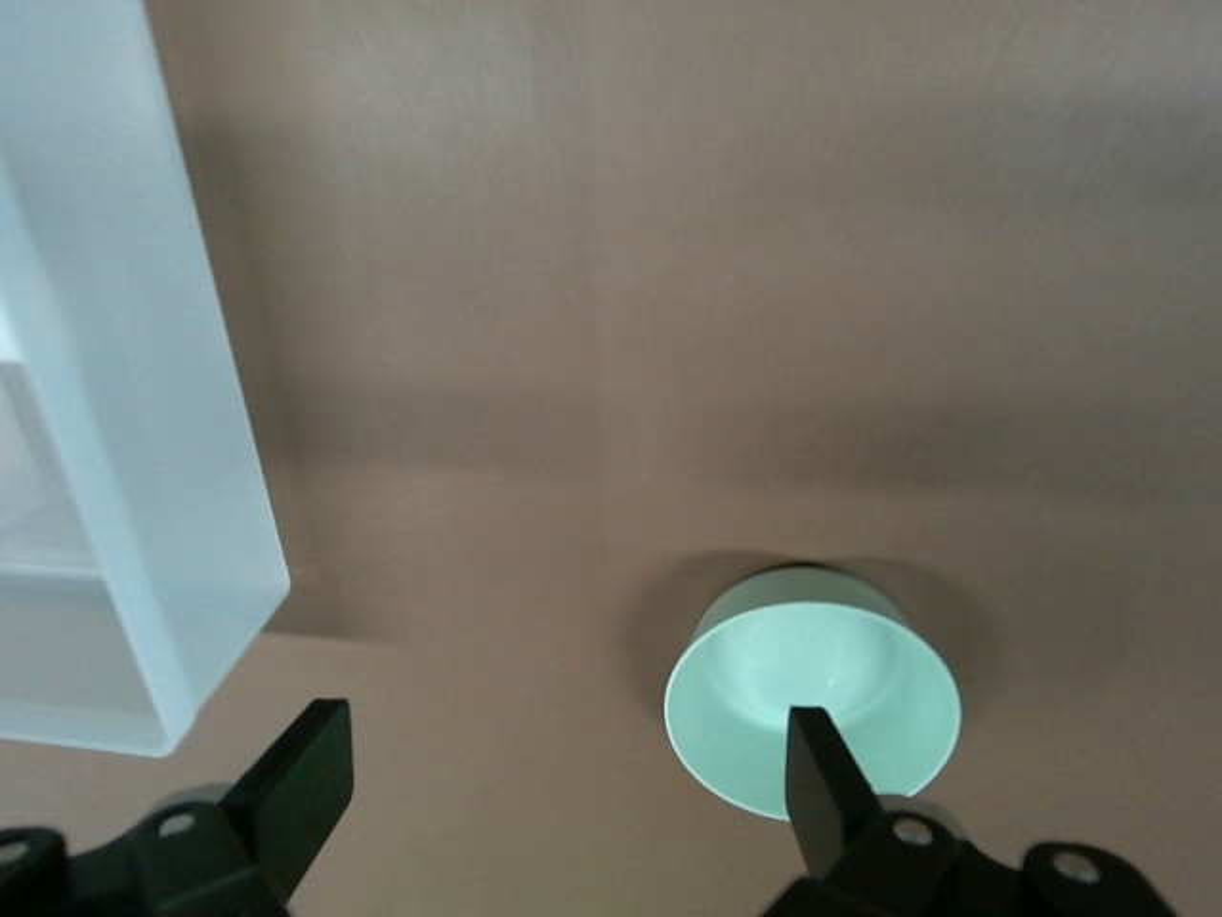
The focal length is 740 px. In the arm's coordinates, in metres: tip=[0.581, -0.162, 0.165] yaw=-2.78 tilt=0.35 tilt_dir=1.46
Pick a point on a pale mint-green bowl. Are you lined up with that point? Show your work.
Pale mint-green bowl: pixel (799, 635)
Going straight down, the gripper lands at: (655, 460)
Gap right in the picture ≈ 0.068 m
Gap up in the picture ≈ -0.084 m
Picture right, in the arm's axes = (cos(yaw), sin(yaw)) = (cos(-2.78), sin(-2.78)) = (-0.935, -0.354)
Picture up, in the arm's axes = (-sin(yaw), cos(yaw)) = (0.354, -0.935)
Move = gap right × picture right + gap up × picture up = 0.068 × (-0.935, -0.354) + (-0.084) × (0.354, -0.935) = (-0.093, 0.054) m
Target = tip + move = (0.581, -0.162) + (-0.093, 0.054) = (0.488, -0.108) m
Distance to move = √((-0.093)² + 0.054²) = 0.108 m
Lined up (within 0.02 m)? 0.108 ≥ 0.02, so no
